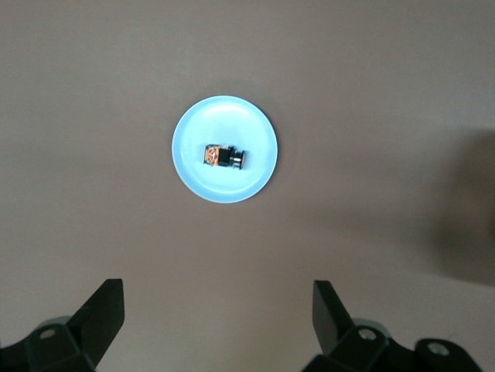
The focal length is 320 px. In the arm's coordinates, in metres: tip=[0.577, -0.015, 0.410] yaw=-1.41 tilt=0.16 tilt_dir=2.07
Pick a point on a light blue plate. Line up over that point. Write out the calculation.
Light blue plate: at (220, 188)
Spot straight below the gripper: (268, 179)
Error right in the picture: about -0.086 m
Error up in the picture: about -0.017 m
Picture right, in the arm's axes = (cos(yaw), sin(yaw)) = (cos(-1.41), sin(-1.41)) = (0.160, -0.987)
Picture up, in the arm's axes = (-sin(yaw), cos(yaw)) = (0.987, 0.160)
Move = error right * picture right + error up * picture up = -0.086 * (0.160, -0.987) + (-0.017) * (0.987, 0.160) = (-0.031, 0.082) m
Goal = tip + move = (0.577, -0.015) + (-0.031, 0.082) = (0.546, 0.067) m
Length of the move = sqrt((-0.031)^2 + 0.082^2) = 0.088 m
Lined up already (within 0.02 m)? 0.088 >= 0.02, so no
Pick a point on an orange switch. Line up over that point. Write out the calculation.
Orange switch: at (224, 157)
Spot straight below the gripper: (268, 179)
Error right in the picture: about -0.073 m
Error up in the picture: about 0.040 m
Picture right, in the arm's axes = (cos(yaw), sin(yaw)) = (cos(-1.41), sin(-1.41)) = (0.160, -0.987)
Picture up, in the arm's axes = (-sin(yaw), cos(yaw)) = (0.987, 0.160)
Move = error right * picture right + error up * picture up = -0.073 * (0.160, -0.987) + 0.040 * (0.987, 0.160) = (0.028, 0.078) m
Goal = tip + move = (0.577, -0.015) + (0.028, 0.078) = (0.605, 0.063) m
Length of the move = sqrt(0.028^2 + 0.078^2) = 0.083 m
Lined up already (within 0.02 m)? 0.083 >= 0.02, so no
